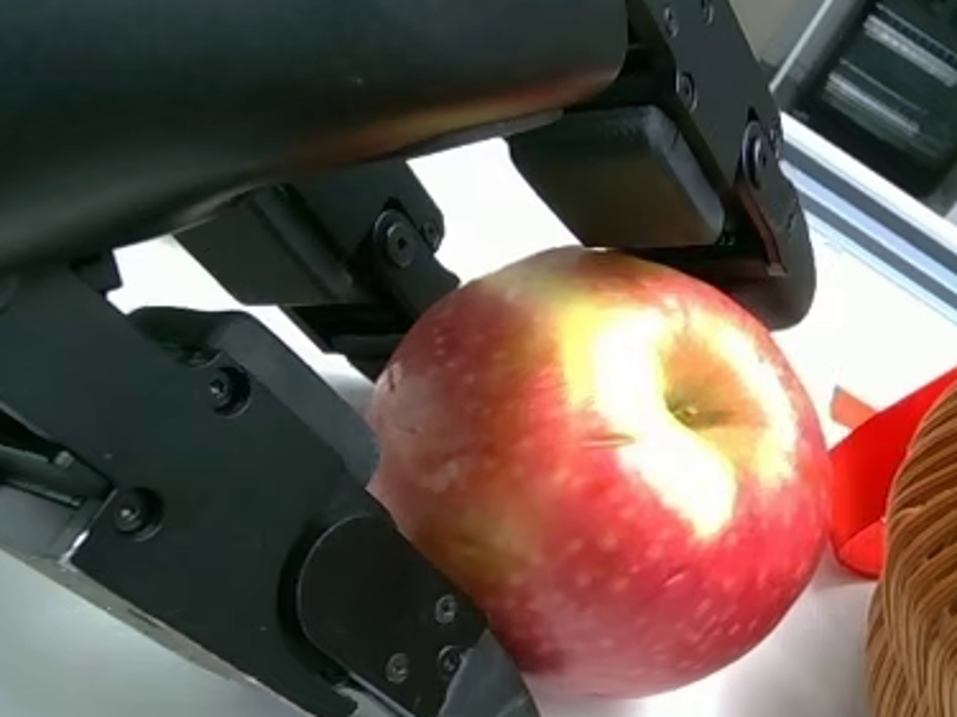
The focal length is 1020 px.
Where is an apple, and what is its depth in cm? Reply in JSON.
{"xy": [613, 470], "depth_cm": 12.8}
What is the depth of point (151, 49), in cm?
6.0
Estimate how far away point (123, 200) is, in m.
0.07
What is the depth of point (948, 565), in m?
0.16
